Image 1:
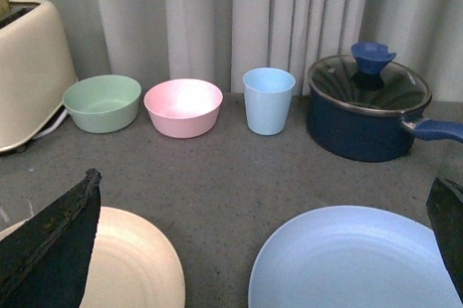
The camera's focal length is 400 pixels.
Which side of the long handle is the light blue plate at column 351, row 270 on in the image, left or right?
Left.
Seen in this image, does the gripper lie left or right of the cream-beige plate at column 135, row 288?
Right.
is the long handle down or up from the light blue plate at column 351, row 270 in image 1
Up.
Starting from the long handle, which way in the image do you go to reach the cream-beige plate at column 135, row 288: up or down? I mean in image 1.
Down.
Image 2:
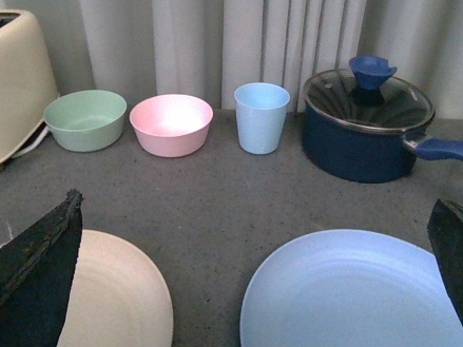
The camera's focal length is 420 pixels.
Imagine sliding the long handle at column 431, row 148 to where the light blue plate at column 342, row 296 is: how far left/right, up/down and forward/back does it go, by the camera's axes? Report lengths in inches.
Left: 5.0 inches, then down: 5.2 inches, then back: 3.4 inches.
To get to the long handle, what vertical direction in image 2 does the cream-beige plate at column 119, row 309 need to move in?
Up.
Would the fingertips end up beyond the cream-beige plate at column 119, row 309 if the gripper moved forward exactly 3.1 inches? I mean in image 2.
No.
